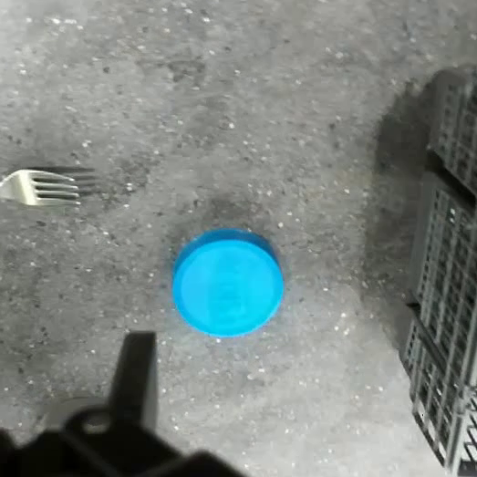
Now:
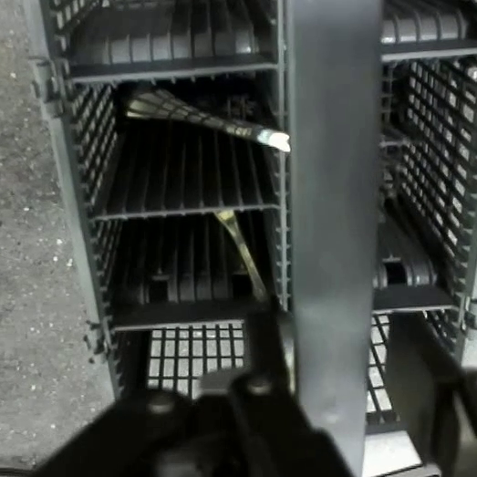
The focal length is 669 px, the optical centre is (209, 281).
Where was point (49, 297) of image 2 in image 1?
[322, 358]
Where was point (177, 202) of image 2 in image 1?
out of view
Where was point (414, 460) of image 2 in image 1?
out of view
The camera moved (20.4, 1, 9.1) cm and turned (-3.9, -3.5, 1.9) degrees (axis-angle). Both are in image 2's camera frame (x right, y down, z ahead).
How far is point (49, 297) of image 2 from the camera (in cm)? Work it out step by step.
In image 1: (322, 358)
Lens distortion: small
Corrected for the turn = (322, 358) rotated by (3.9, 3.5, -1.9) degrees = (366, 308)
Parallax in x = 366 − 49 = 317 px
Pixels from centre = 366 − 209 = 157 px
Depth = (focal length × move right − pixels from centre × move ahead) ÷ parallax = (669 × 20.4 − 157 × 9.1) ÷ 317 = (13647.6 − 1428.7) ÷ 317 = 12218.9 ÷ 317 = 38.5 cm
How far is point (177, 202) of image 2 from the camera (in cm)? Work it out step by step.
In image 1: out of view, so can't triangulate
Depth ≈ 24.1 cm
